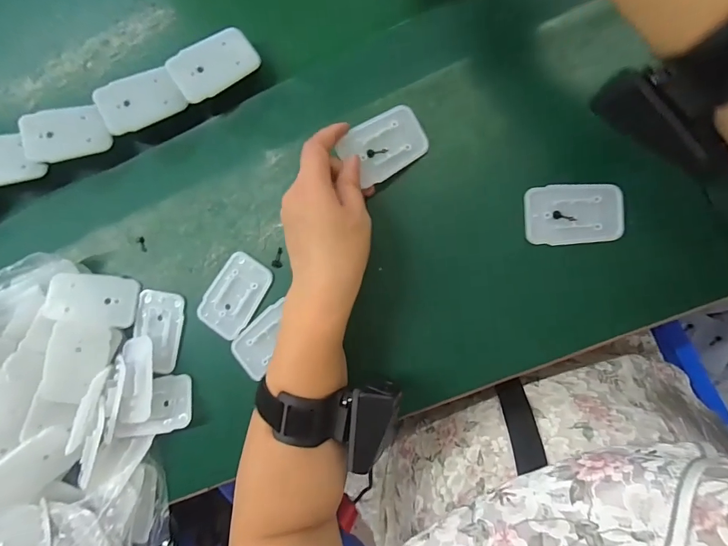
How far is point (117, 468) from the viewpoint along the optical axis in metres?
0.338

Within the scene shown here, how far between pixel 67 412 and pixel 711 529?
1.413ft

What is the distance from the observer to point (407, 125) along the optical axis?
1.061 ft

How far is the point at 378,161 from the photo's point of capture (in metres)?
0.322

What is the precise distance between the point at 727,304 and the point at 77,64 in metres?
1.091

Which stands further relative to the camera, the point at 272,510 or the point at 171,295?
the point at 171,295

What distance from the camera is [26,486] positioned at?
1.107ft

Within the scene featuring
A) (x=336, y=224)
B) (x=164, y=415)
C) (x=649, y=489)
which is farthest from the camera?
(x=164, y=415)

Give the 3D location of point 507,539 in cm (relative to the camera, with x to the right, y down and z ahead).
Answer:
(7.9, 14.7, 22.6)

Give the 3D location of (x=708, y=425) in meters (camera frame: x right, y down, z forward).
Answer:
(0.288, 0.127, 0.340)

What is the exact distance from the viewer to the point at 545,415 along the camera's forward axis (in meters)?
0.334

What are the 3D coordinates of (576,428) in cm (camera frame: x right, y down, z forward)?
(16.8, 12.2, 32.1)

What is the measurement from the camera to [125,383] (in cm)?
33.3

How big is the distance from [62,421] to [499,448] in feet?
1.184

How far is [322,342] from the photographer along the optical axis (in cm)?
27.8

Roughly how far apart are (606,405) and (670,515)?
0.155 m

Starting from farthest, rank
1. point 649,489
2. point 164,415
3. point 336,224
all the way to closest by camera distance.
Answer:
point 164,415, point 336,224, point 649,489

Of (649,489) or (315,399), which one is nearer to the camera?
(649,489)

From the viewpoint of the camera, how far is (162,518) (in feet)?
1.169

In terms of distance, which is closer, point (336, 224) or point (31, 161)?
point (336, 224)

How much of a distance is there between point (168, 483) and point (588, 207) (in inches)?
16.35

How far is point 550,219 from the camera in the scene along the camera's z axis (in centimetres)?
31.6

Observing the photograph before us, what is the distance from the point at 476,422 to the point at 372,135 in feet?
0.856
